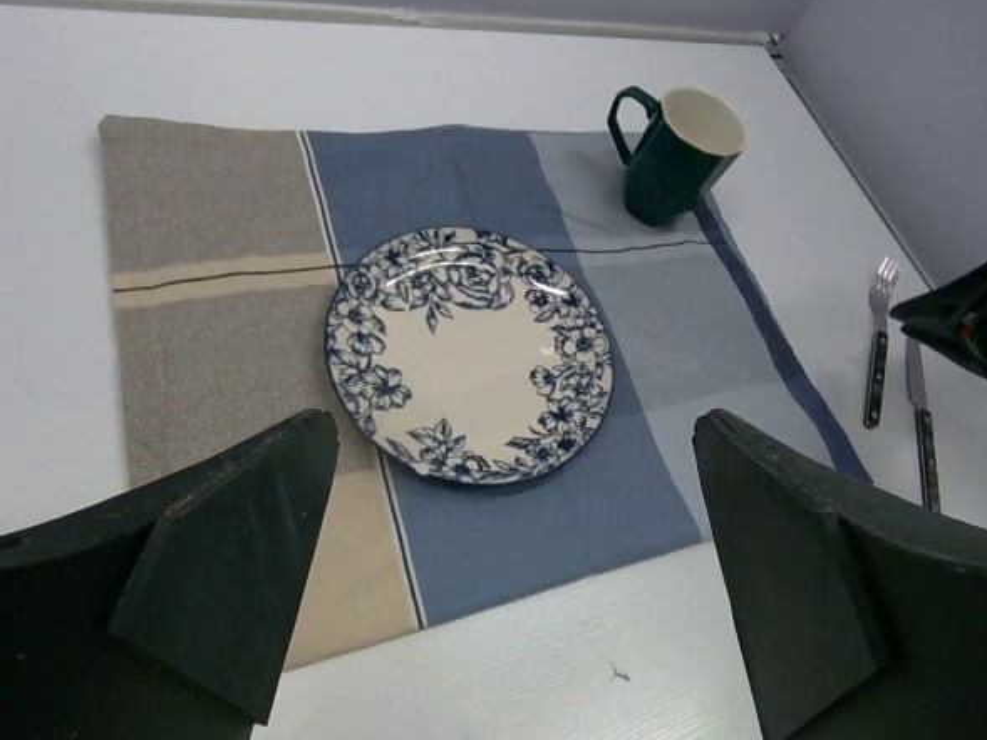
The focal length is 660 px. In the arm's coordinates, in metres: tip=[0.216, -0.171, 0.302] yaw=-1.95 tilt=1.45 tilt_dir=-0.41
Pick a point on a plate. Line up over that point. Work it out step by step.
Plate: at (470, 355)
Where the gripper would land: (380, 623)
Error right in the image ≈ 0.043 m
Error up in the image ≈ 0.190 m
Image right, in the arm's axes = (cos(yaw), sin(yaw)) = (cos(-1.95), sin(-1.95)) = (-0.370, -0.929)
Image up, in the arm's axes = (-sin(yaw), cos(yaw)) = (0.929, -0.370)
Move = error right × image right + error up × image up = 0.043 × (-0.370, -0.929) + 0.190 × (0.929, -0.370) = (0.161, -0.110) m
Target = tip + move = (0.216, -0.171) + (0.161, -0.110) = (0.377, -0.281) m
Distance to move = √(0.161² + (-0.110)²) = 0.195 m
Lined up before the move (within 0.02 m)? 0.195 ≥ 0.02, so no
